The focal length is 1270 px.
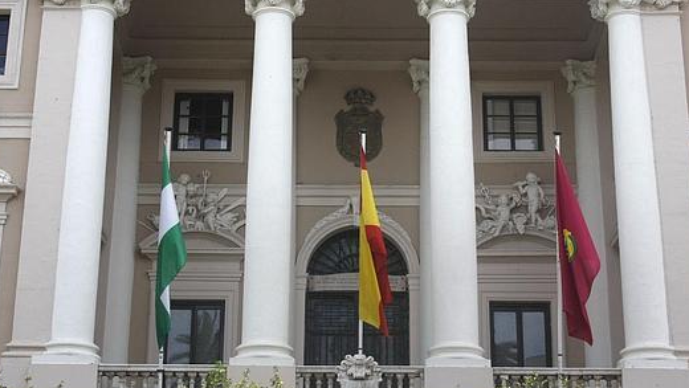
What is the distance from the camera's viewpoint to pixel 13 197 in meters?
21.2

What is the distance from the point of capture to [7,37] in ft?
73.3

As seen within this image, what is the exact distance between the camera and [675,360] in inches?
782

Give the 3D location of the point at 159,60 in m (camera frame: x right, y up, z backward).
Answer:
(-3.80, 2.75, -26.09)

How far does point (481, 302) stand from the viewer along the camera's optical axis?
24.8 meters

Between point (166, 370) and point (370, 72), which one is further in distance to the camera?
point (370, 72)

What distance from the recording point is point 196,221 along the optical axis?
25182 millimetres

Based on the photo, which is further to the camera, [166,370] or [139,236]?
[139,236]

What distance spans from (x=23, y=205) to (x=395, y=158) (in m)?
7.95

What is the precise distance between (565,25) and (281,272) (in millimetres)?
8942

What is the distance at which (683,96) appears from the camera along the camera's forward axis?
2159 cm

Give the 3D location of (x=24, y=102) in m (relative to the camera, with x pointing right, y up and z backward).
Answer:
(-5.48, 1.56, -21.75)

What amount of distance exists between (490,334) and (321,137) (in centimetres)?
529

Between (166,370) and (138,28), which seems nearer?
(166,370)

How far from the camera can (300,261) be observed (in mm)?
25094

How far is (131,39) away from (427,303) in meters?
8.03

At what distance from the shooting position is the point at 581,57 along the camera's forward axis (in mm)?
25683

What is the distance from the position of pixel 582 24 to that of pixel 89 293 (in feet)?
37.4

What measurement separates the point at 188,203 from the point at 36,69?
4.68 metres

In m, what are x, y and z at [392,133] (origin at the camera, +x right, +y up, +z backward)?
(0.99, 1.25, -25.94)

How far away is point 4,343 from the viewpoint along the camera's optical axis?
67.2 ft
